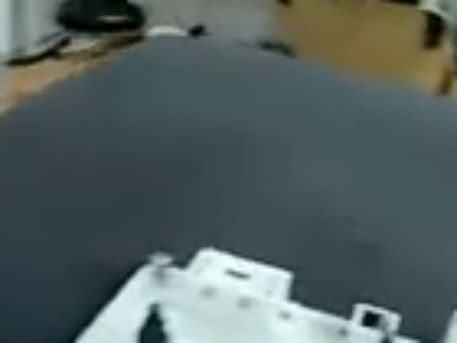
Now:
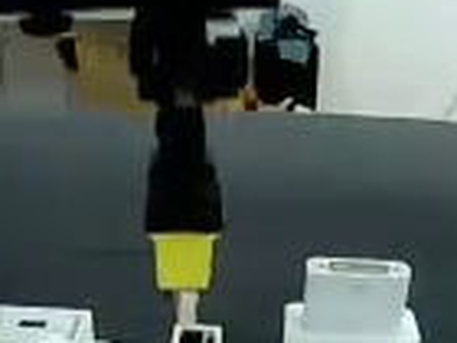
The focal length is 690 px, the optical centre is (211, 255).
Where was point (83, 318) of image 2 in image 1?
[283, 278]
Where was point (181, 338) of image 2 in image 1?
[362, 316]
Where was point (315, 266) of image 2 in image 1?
out of view
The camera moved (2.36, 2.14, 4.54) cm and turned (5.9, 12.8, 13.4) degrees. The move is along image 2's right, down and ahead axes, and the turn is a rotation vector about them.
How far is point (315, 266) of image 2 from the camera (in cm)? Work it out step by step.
In image 1: out of view, so can't triangulate
Depth by eye ~ 29.3 cm
